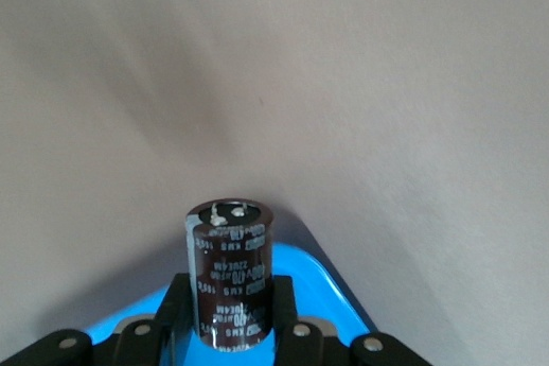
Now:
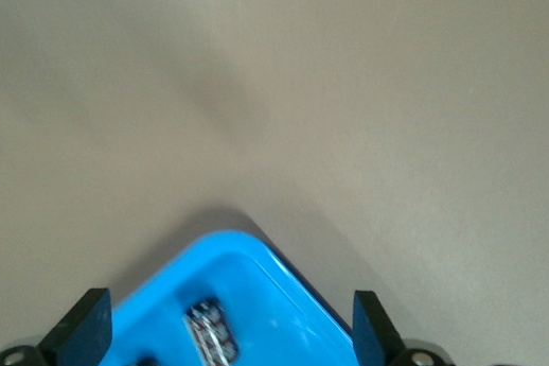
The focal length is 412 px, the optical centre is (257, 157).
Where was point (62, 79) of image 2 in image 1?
[80, 19]
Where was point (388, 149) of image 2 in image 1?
[491, 167]
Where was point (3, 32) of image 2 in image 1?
out of view
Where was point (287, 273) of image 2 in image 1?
[343, 301]
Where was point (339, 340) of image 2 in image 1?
out of view
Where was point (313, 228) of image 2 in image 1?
[375, 245]
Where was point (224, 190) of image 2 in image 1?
[276, 188]
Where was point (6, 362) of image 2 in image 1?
on the gripper
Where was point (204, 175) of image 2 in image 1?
[254, 168]
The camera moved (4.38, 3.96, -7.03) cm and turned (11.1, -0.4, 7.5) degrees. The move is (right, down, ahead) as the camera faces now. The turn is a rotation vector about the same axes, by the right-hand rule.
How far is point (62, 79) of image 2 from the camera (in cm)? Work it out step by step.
Match in image 1: (80, 19)
Lens distortion: small
Corrected for the turn = (80, 19) rotated by (-11.1, 0.4, -7.5) degrees = (79, 126)
Shift in y = 126 - 79 = 47 px
Pixels from centre = 126 - 157 = -31 px
Depth = (focal length * move down - pixels from centre * move ahead) / shift = (412 * 3.96 - (-31) * (-7.03)) / 47 = (1631.52 - 217.93) / 47 = 1413.59 / 47 = 30.1 cm
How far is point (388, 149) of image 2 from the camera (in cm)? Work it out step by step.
Match in image 1: (491, 167)
Lens distortion: small
Corrected for the turn = (491, 167) rotated by (-11.1, 0.4, -7.5) degrees = (503, 216)
Shift in x = 503 - 388 = 115 px
Pixels from centre = 503 - 257 = 246 px
Depth = (focal length * move right - pixels from centre * move ahead) / shift = (412 * 4.38 - 246 * (-7.03)) / 115 = (1804.56 - (-1729.38)) / 115 = 3533.94 / 115 = 30.7 cm
